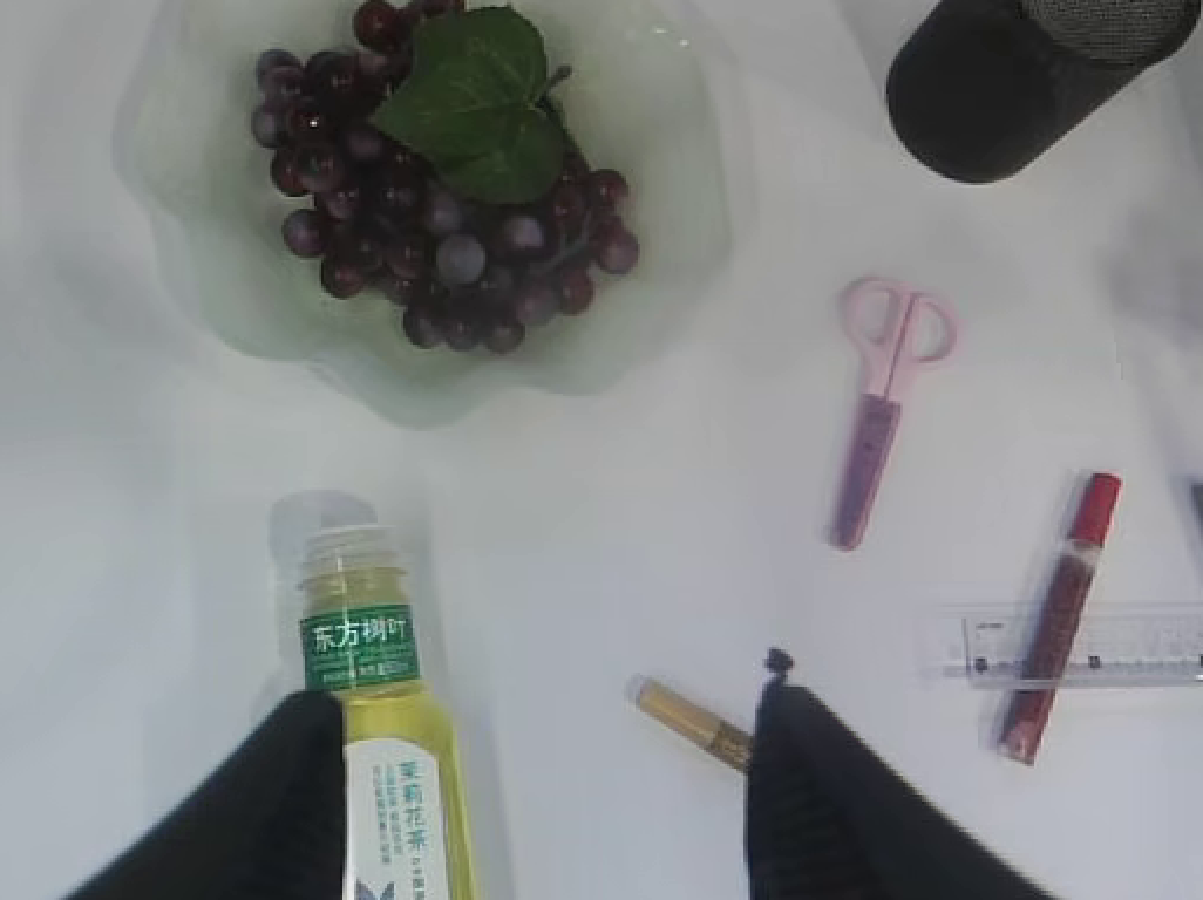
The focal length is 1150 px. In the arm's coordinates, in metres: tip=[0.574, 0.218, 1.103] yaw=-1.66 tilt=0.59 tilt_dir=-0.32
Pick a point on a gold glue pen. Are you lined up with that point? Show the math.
Gold glue pen: pixel (655, 699)
Going straight down, the gripper lands at: (412, 723)
Error right in the picture ≈ 0.098 m
Error up in the picture ≈ 0.010 m
Picture right, in the arm's axes = (cos(yaw), sin(yaw)) = (cos(-1.66), sin(-1.66)) = (-0.089, -0.996)
Picture up, in the arm's axes = (-sin(yaw), cos(yaw)) = (0.996, -0.089)
Move = error right × picture right + error up × picture up = 0.098 × (-0.089, -0.996) + 0.010 × (0.996, -0.089) = (0.001, -0.098) m
New position = tip + move = (0.574, 0.218) + (0.001, -0.098) = (0.575, 0.120) m
Distance to move = √(0.001² + (-0.098)²) = 0.098 m
Lined up (within 0.02 m)? 0.098 ≥ 0.02, so no
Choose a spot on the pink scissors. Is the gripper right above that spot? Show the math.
Pink scissors: pixel (894, 348)
Going straight down, the gripper lands at: (412, 723)
Error right in the picture ≈ 0.208 m
Error up in the picture ≈ 0.163 m
Picture right, in the arm's axes = (cos(yaw), sin(yaw)) = (cos(-1.66), sin(-1.66)) = (-0.089, -0.996)
Picture up, in the arm's axes = (-sin(yaw), cos(yaw)) = (0.996, -0.089)
Move = error right × picture right + error up × picture up = 0.208 × (-0.089, -0.996) + 0.163 × (0.996, -0.089) = (0.144, -0.222) m
New position = tip + move = (0.574, 0.218) + (0.144, -0.222) = (0.718, -0.004) m
Distance to move = √(0.144² + (-0.222)²) = 0.265 m
Lined up (within 0.02 m)? 0.265 ≥ 0.02, so no
